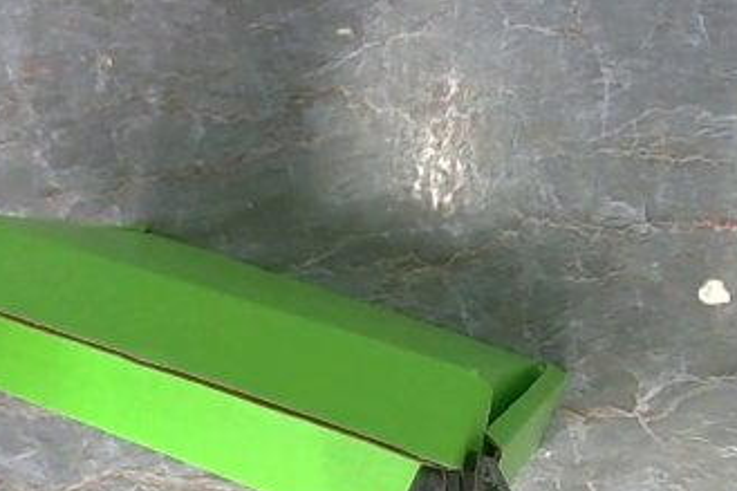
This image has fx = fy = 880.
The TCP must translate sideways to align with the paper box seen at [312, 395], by 0.024 m to the left.
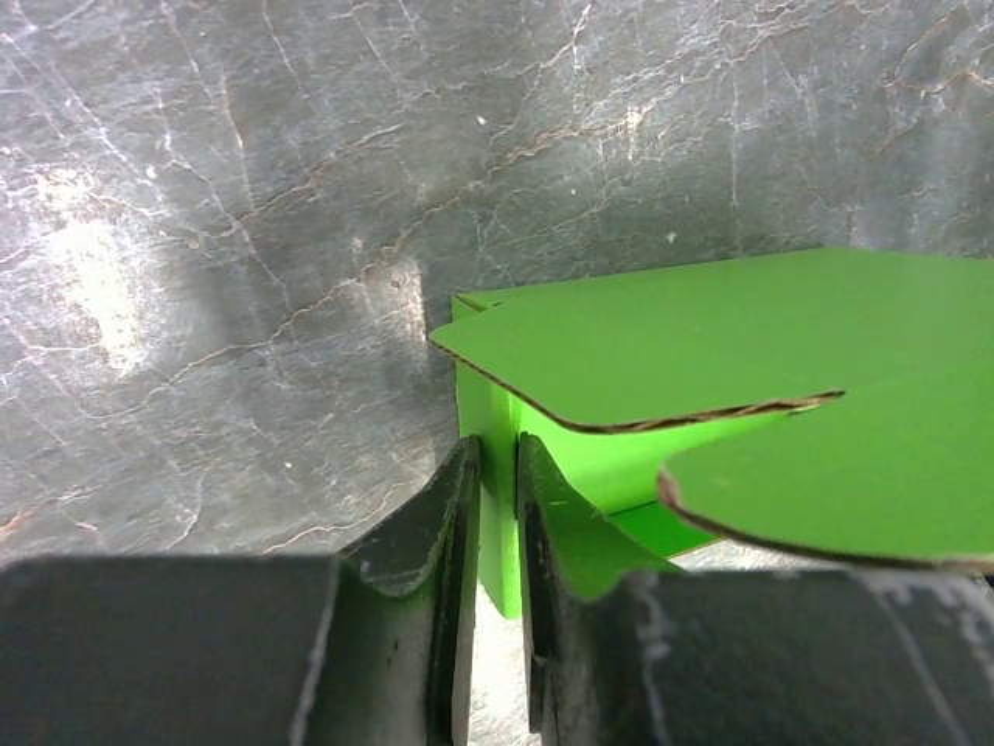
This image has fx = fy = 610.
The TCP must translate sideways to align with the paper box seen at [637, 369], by 0.025 m to the right.
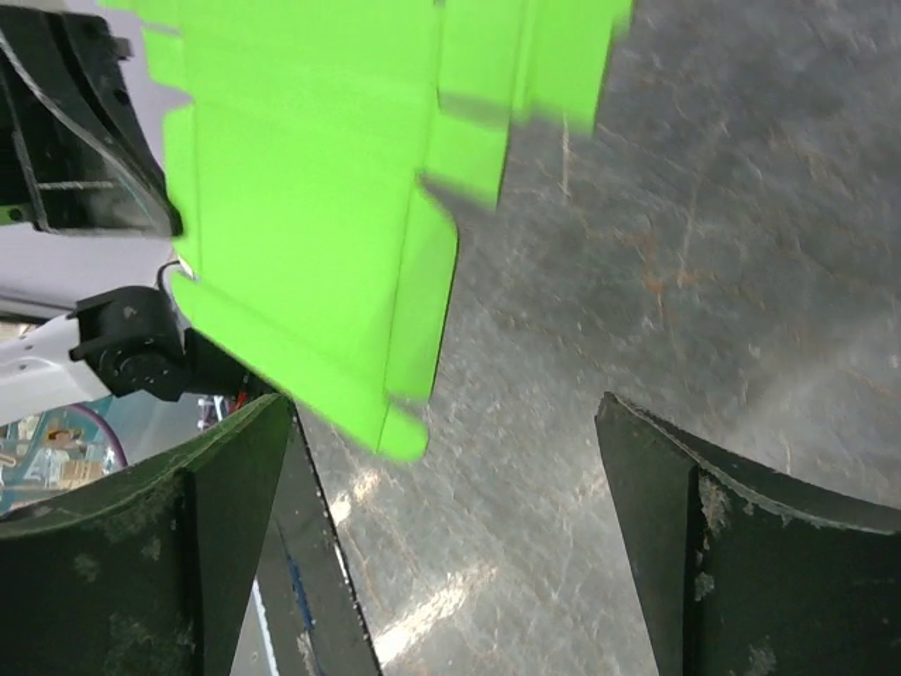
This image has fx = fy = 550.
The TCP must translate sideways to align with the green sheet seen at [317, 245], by 0.043 m to the left.
